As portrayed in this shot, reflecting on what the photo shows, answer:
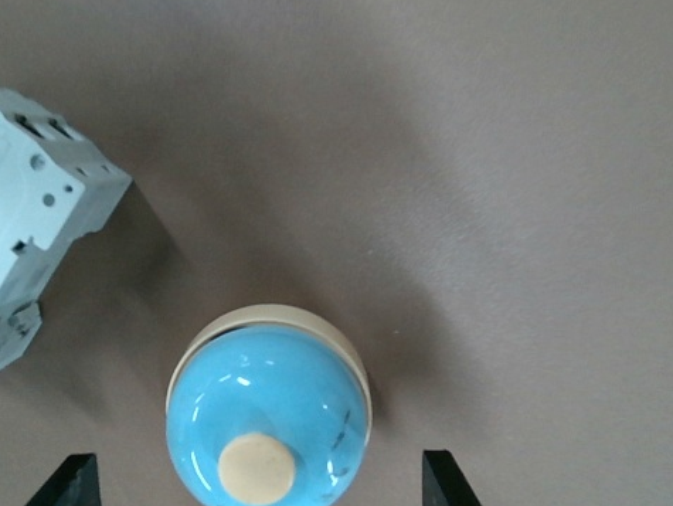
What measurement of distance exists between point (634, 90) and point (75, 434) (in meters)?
0.204

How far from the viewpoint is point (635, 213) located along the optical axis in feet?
0.554

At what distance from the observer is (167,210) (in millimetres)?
165

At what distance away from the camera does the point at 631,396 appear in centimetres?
17.9

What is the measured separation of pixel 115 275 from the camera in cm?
16.8

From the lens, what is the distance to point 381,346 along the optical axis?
0.175m

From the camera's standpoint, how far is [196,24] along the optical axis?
6.11 inches

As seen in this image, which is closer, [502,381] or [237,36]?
[237,36]

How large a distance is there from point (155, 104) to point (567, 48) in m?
0.119

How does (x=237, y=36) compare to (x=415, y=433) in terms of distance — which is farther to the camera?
(x=415, y=433)

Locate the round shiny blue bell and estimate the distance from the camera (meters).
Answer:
[267, 434], 0.140 meters

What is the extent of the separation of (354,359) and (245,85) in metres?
0.088

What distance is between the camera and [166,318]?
17.1 centimetres

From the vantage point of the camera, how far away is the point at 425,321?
0.570 feet

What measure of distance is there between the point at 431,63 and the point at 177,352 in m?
0.117

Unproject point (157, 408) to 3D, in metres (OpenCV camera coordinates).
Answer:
(-0.059, 0.052, 0.177)

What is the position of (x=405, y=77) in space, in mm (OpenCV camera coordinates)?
(20, -50, 160)
